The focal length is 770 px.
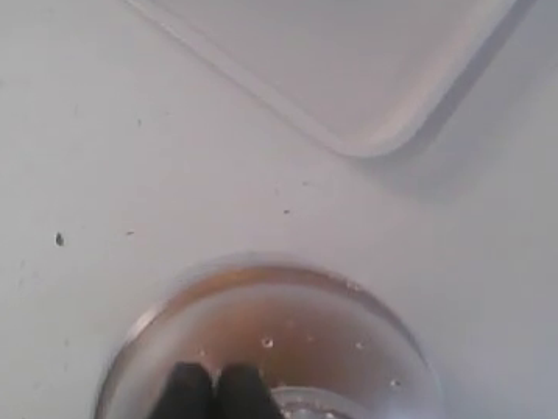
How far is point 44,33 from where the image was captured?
35.5 centimetres

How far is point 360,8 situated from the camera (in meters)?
0.35

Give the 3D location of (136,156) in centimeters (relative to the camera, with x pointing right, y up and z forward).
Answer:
(-6.5, 2.4, 34.7)

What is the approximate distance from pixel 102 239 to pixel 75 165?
0.119ft

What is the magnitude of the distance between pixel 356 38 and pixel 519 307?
137 millimetres

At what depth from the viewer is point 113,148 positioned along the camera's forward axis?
13.68 inches

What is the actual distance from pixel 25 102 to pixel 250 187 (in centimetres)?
11.2

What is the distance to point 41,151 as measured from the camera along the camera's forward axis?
0.35 m

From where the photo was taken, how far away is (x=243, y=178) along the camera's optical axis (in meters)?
0.35

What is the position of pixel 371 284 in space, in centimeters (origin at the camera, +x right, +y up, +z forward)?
(4.0, -3.3, 34.0)

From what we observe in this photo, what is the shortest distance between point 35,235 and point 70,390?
0.235ft

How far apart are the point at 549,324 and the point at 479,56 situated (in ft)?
0.39

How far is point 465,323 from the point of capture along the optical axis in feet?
1.11

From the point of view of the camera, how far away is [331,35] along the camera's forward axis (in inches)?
13.77

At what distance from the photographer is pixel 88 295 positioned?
33.9 cm

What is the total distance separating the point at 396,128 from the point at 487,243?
0.06m

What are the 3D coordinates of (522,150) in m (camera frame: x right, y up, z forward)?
(0.105, 0.025, 0.349)

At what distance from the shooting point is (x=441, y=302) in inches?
13.38
